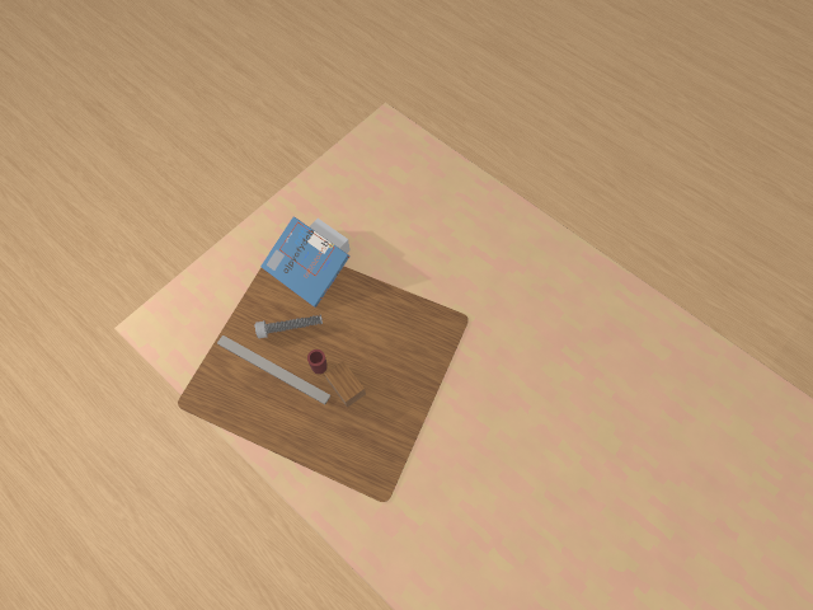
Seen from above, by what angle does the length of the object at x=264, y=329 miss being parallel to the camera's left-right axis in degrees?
11
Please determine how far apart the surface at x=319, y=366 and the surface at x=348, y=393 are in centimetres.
7.2
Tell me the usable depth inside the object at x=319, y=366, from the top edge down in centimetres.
4.6
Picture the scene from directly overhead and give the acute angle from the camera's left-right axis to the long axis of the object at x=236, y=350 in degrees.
29
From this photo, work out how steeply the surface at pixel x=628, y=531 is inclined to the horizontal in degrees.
0
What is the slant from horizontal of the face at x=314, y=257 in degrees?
25
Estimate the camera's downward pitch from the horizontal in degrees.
64
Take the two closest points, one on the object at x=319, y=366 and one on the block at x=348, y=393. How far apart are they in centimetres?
1.3
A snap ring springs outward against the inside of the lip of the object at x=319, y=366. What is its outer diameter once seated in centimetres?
2.3
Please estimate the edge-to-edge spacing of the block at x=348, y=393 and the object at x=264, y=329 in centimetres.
9.3
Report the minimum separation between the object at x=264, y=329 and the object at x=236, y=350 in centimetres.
2.7
